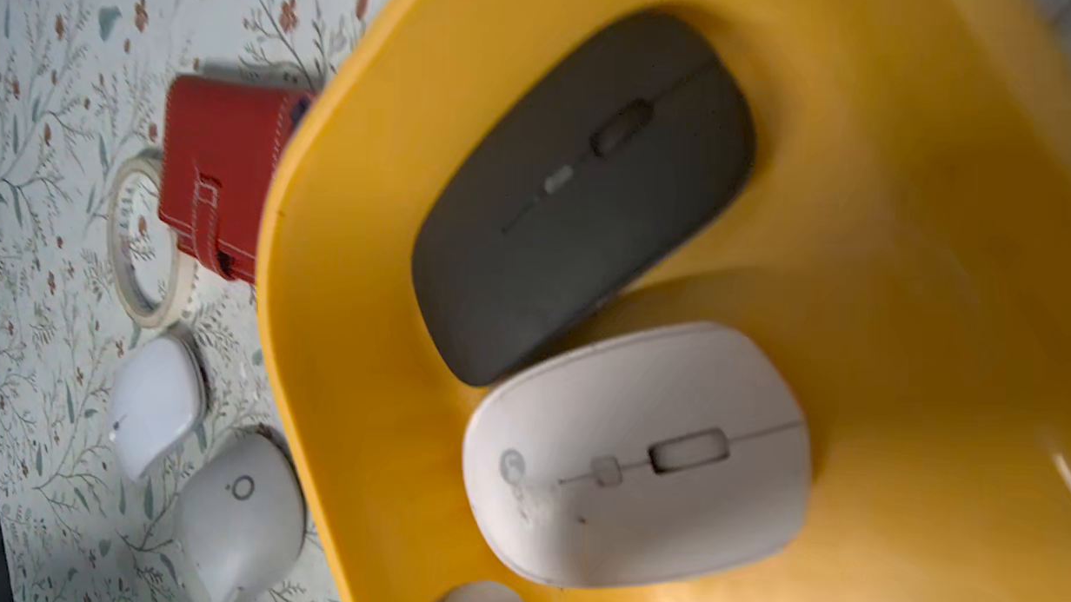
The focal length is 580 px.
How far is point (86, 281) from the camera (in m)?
0.42
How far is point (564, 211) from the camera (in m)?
0.15
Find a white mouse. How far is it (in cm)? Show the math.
Location: (635, 453)
Edges: (470, 502), (803, 421)
Span in the image = √((803 - 470)² + (502 - 421)²) = 343 px
Real span ≈ 8.6 cm
Depth = focal length · real span / span in the image = 580 · 8.6 / 343 = 14.5 cm
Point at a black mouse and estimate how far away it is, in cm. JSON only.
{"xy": [618, 156], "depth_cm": 14.0}
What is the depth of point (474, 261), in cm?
17.0
